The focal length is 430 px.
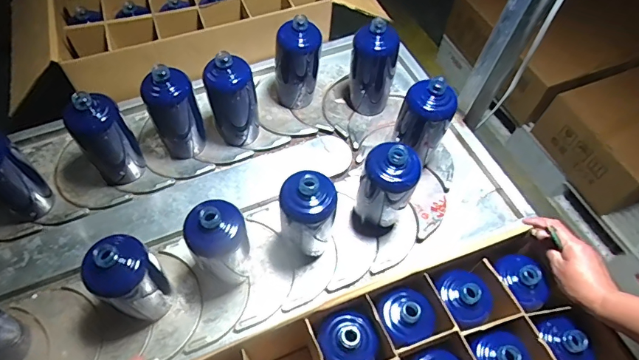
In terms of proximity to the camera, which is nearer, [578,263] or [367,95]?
[578,263]

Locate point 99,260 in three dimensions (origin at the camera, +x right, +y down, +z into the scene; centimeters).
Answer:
(-26.1, 9.5, 49.8)

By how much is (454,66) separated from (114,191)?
151.8 centimetres

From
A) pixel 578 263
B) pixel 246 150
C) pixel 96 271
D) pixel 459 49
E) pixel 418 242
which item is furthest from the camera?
pixel 459 49

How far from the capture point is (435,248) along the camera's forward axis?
0.718 metres

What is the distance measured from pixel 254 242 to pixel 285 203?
0.175 m

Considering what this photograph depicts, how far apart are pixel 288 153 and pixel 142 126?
296 millimetres

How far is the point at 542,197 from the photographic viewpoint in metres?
1.642

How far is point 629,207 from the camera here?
1397 millimetres

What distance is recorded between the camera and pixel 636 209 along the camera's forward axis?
1.384 meters

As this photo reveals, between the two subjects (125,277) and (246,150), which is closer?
(125,277)

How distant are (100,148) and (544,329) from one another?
71.7 cm

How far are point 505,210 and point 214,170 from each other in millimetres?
526

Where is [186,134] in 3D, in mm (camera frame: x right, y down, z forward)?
(-237, -80, 753)

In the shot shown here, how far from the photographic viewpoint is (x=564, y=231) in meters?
0.585

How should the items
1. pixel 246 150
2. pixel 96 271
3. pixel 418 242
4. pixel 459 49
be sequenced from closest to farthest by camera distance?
pixel 96 271
pixel 418 242
pixel 246 150
pixel 459 49

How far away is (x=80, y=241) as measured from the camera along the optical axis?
2.247 ft

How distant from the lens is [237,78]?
0.705 m

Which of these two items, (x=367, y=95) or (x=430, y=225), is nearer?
(x=430, y=225)

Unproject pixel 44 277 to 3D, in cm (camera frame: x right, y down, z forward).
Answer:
(-43.0, 15.2, 65.5)

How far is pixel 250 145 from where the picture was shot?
81.3 cm

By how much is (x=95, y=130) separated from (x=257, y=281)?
0.346m

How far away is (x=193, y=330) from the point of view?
0.625 m
